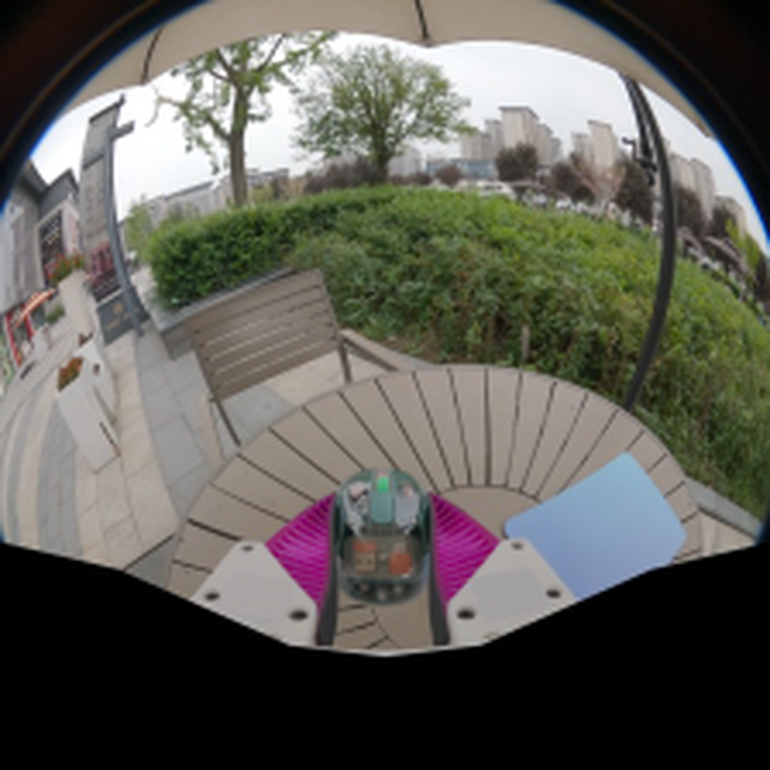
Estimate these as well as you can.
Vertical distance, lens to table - 13.0 inches
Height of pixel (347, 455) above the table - 0.0 inches
